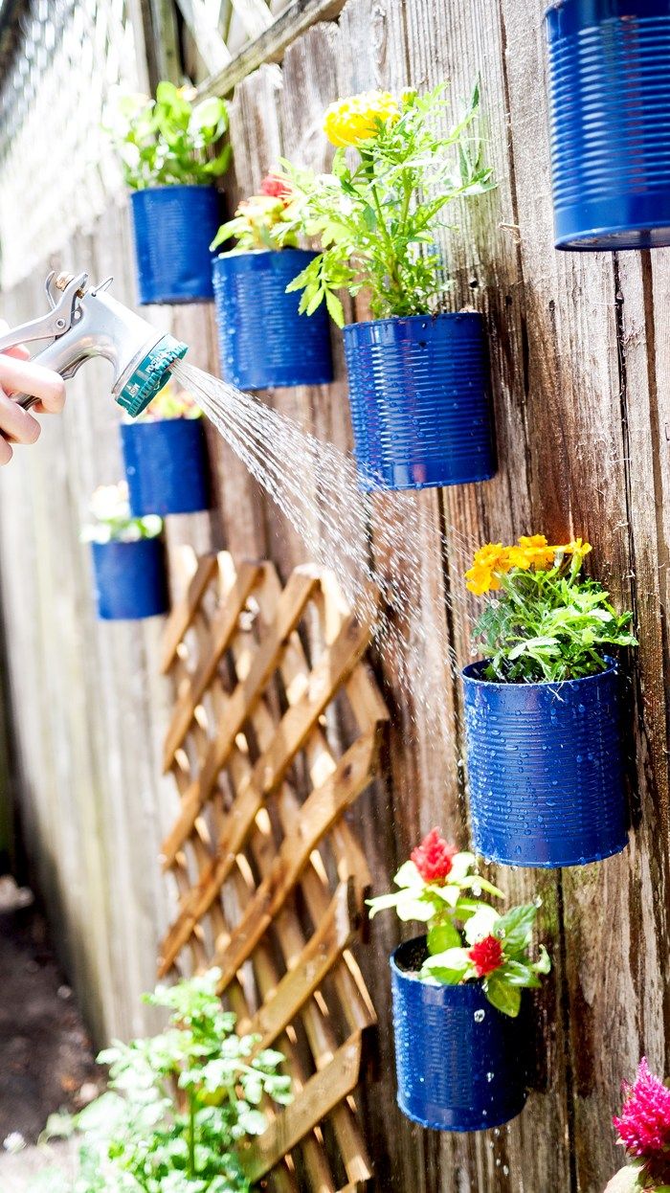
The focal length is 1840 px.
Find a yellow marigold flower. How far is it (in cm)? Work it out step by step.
Position in the image: (359, 117)
Edges: (324, 131), (396, 101)
Size in pixels = sqrt((396 - 324)**2 + (131 - 101)**2) = 78 px
Physical size ~ 5.7 cm
Depth = focal length * physical size / size in pixels = 1840 * 5.7 / 78 = 134.5 cm
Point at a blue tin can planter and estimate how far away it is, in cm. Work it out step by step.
Position in the image: (547, 770)
Edges: (534, 684), (558, 865)
Size in pixels = sqrt((558 - 534)**2 + (865 - 684)**2) = 183 px
Physical size ~ 12.6 cm
Depth = focal length * physical size / size in pixels = 1840 * 12.6 / 183 = 126.7 cm
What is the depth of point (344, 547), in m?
1.71
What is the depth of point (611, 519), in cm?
132.6
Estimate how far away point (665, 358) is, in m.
1.26
